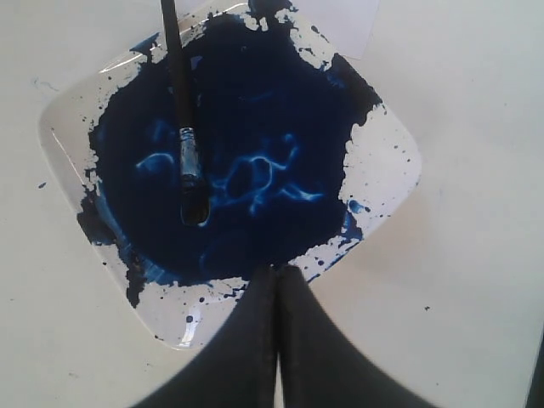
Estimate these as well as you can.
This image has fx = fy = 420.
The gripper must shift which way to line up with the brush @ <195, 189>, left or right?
left
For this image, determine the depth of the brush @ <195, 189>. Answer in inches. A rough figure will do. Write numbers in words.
thirteen inches
